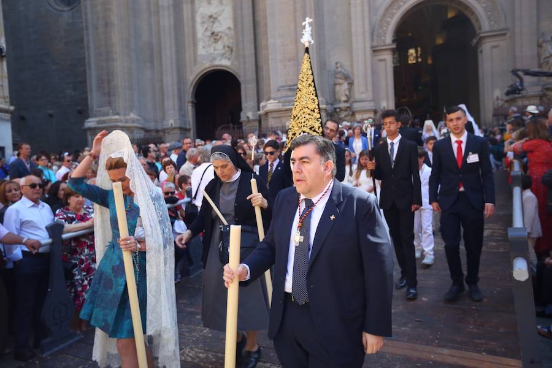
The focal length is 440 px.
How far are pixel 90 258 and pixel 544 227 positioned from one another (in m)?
6.19

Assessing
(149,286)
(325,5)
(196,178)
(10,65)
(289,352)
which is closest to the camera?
(289,352)

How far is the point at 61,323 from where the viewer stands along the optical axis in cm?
463

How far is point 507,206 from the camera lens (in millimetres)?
9906

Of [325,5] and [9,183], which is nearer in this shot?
[9,183]

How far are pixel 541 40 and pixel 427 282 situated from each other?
16.8 metres

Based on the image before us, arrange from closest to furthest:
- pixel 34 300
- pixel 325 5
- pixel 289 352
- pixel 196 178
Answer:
pixel 289 352
pixel 34 300
pixel 196 178
pixel 325 5

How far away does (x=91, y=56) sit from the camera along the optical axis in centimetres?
2133

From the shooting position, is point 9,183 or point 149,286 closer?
point 149,286

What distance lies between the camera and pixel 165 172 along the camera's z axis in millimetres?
9438

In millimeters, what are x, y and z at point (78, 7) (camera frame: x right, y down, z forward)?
(-10772, -9636, 24016)

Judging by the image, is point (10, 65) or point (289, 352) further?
point (10, 65)

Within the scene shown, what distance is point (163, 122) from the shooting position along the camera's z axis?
22688 mm

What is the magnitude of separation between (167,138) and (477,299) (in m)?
19.4

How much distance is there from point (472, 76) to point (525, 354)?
27.6 meters

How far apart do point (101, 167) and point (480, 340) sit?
387cm

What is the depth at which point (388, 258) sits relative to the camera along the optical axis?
2484 mm

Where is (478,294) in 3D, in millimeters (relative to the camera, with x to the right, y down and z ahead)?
(2376, 1290, 5168)

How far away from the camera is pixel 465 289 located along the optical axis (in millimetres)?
5598

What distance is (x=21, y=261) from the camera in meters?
4.54

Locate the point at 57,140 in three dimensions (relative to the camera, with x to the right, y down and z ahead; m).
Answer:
(-12.13, -2.43, 24.47)

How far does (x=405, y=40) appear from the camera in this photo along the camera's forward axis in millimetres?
32719

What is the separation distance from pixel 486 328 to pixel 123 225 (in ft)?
12.1
